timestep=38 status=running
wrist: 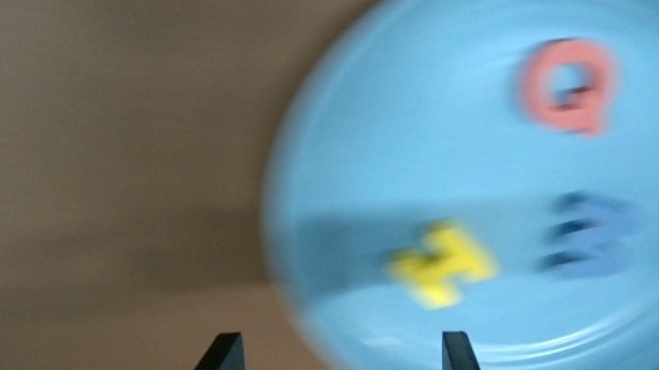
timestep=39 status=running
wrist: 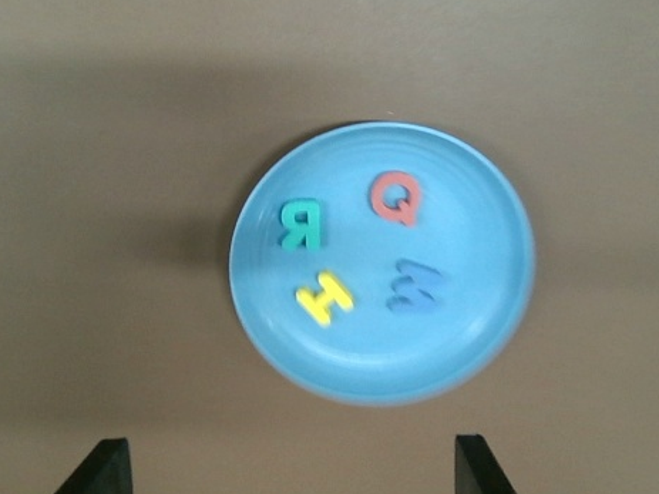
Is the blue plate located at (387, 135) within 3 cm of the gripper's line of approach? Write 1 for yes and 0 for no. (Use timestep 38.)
0
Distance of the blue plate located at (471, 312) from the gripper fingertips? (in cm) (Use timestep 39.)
25.1 cm
